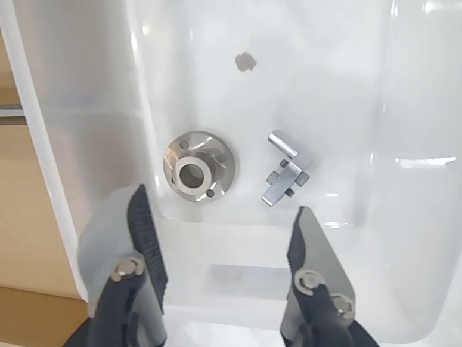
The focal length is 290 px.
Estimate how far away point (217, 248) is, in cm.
21.3
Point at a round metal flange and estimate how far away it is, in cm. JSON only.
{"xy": [198, 165], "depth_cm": 19.9}
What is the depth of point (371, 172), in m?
0.196
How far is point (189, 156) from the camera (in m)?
0.197
